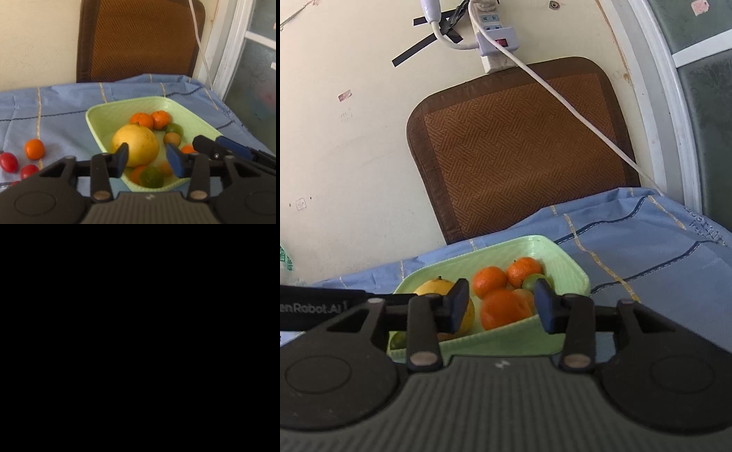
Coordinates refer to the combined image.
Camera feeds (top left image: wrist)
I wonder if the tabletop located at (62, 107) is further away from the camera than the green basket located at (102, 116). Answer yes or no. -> Yes
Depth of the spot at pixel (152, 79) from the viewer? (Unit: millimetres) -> 465
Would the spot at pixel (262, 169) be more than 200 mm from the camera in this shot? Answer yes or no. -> No
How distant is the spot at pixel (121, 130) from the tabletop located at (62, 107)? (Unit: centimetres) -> 20.3
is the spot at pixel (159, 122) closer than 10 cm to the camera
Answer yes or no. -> No
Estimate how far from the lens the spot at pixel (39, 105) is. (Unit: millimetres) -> 334
